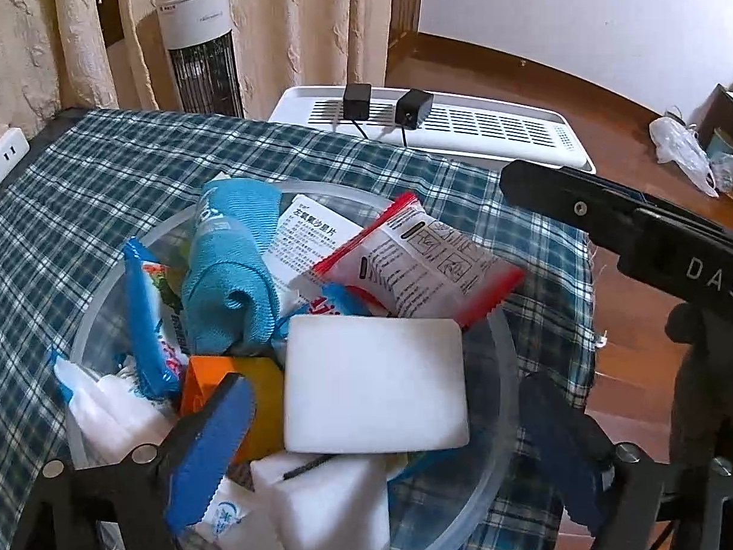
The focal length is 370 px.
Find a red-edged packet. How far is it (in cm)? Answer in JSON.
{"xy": [422, 265], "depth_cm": 15.9}
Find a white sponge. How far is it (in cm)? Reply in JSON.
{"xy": [374, 385], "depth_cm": 11.2}
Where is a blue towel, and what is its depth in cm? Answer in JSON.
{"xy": [230, 273], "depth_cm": 12.3}
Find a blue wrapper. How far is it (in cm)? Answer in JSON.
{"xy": [147, 321], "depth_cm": 14.3}
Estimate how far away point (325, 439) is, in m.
0.104
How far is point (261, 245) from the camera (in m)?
0.176
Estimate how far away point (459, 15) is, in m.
1.952
